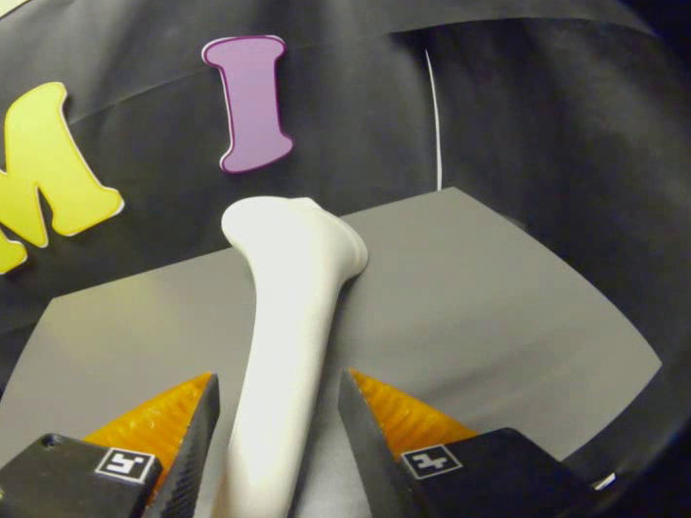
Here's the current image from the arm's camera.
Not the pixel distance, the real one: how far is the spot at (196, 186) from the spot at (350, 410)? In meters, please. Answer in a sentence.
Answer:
The distance is about 0.536 metres.
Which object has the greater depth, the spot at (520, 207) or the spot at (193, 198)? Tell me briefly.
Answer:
the spot at (193, 198)
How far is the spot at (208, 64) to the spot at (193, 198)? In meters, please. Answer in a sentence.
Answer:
It comes to 0.295 metres.
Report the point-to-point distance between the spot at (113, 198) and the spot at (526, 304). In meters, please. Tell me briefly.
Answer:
0.594 metres or so.
